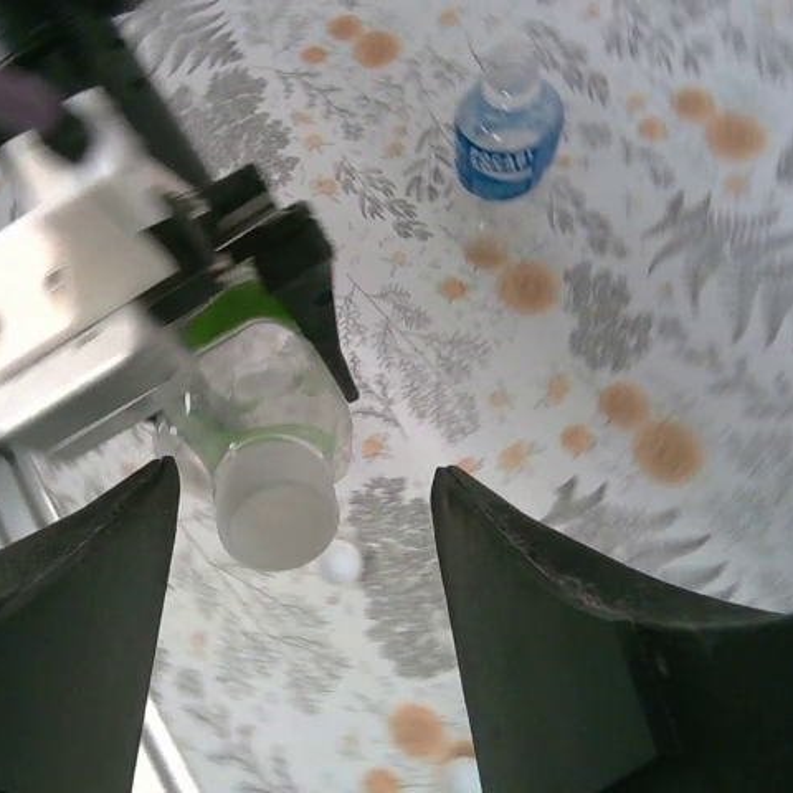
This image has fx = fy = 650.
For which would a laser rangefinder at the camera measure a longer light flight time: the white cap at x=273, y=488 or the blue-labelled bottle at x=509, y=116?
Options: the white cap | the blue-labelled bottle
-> the blue-labelled bottle
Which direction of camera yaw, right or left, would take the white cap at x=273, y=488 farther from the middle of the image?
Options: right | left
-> right
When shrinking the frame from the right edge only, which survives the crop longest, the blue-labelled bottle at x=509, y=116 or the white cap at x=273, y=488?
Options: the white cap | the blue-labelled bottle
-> the white cap
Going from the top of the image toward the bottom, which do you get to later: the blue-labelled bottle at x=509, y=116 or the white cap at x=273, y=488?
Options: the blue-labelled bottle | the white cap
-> the white cap
